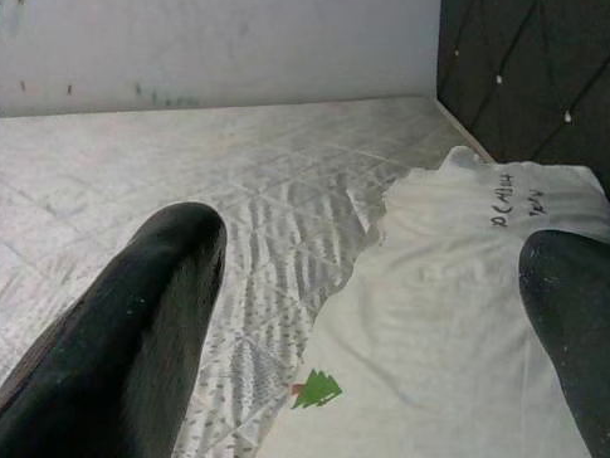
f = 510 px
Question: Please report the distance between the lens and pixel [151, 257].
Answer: Approximately 79 mm.

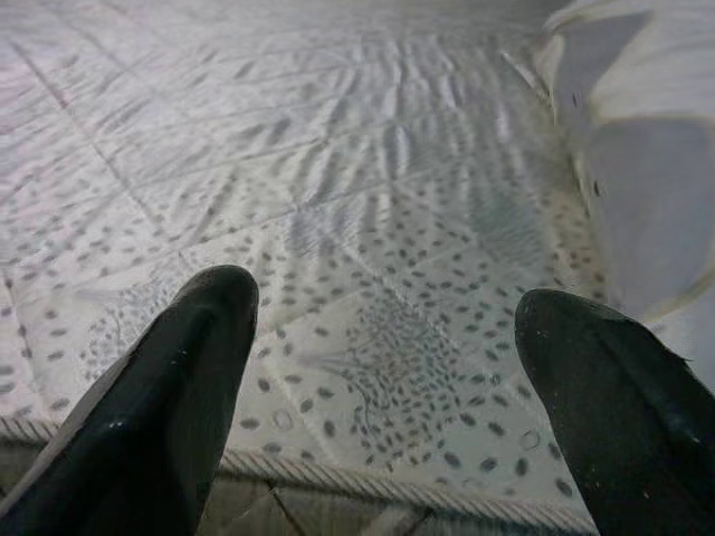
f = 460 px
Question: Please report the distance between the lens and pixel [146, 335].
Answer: Approximately 71 mm.

